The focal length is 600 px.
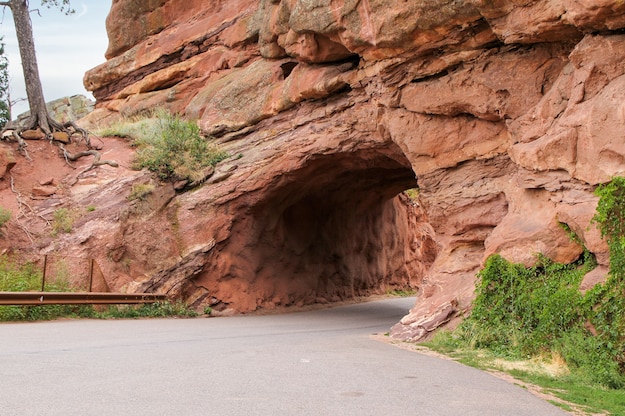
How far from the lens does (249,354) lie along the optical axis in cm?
821

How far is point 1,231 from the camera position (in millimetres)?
16241

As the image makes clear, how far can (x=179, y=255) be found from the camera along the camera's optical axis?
56.8 ft

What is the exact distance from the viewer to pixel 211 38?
79.8 feet

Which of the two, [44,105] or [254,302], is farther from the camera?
[44,105]

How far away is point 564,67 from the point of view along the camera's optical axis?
11.7m

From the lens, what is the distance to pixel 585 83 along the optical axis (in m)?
10.4

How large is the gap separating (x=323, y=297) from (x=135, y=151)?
8.78 metres

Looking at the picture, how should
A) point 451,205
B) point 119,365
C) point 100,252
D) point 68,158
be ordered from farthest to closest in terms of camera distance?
1. point 68,158
2. point 100,252
3. point 451,205
4. point 119,365

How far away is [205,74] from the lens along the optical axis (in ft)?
78.2

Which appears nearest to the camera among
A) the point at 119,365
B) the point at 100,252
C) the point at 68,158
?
the point at 119,365

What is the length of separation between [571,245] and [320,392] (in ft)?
20.9

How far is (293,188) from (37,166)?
8.73m

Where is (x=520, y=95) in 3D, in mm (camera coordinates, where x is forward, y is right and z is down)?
(12600, 4396, -2378)

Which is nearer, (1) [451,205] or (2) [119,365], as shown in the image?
(2) [119,365]

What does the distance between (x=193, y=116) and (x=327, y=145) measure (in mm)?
7175

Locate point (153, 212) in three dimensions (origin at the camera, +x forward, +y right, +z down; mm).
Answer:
(17723, -4725, 134)

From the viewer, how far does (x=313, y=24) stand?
1576 centimetres

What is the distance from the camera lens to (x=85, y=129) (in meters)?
22.5

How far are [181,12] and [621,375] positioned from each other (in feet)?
77.4

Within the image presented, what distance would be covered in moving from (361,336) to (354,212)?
41.9 feet

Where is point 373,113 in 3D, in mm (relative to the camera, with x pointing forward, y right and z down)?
(16048, 1642, -2543)

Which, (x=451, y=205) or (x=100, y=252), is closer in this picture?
(x=451, y=205)
